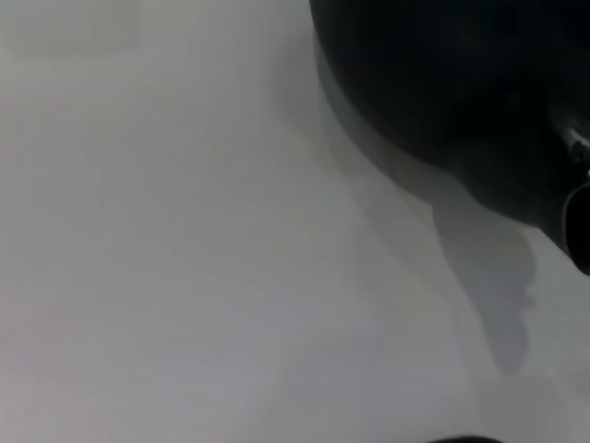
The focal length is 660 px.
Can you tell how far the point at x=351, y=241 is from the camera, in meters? I'd say 0.223 m.
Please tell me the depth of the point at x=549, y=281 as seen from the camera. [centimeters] It's 23.5 cm away.
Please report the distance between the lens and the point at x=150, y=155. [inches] Approximately 8.5 in.
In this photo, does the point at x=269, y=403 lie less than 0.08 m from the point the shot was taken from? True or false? False.
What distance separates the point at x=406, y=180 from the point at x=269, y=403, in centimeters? I'd say 9.2 cm.
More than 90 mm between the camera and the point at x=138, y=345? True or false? True.
